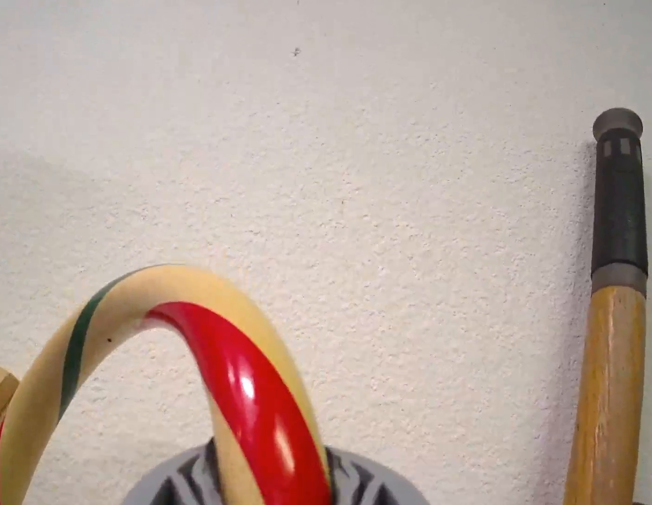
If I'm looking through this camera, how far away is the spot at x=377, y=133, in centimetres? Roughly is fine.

38

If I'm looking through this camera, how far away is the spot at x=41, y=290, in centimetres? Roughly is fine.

30

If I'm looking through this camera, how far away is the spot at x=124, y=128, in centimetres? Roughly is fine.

38

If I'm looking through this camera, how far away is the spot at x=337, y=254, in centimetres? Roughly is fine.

33

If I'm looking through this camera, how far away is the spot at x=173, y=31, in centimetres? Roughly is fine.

44

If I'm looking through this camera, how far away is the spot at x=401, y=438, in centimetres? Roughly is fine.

27

